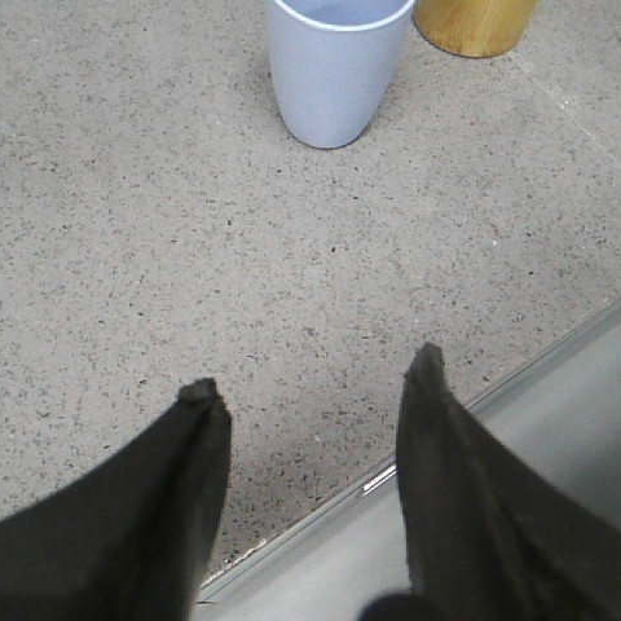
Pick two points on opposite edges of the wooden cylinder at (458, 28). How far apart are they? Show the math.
Real size: about 7.0 cm
Opposite edges: (418, 28), (523, 28)
Size in pixels = 523 - 418 = 105 px
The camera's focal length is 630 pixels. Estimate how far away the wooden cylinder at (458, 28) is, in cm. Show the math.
Depth = focal length * real size / size in pixels = 630 * 7.0 / 105 = 42.0 cm
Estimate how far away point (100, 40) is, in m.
0.423
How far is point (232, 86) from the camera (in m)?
0.415
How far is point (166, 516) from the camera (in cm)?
8.2
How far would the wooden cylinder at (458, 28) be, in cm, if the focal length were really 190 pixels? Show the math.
Depth = focal length * real size / size in pixels = 190 * 7.0 / 105 = 12.7 cm
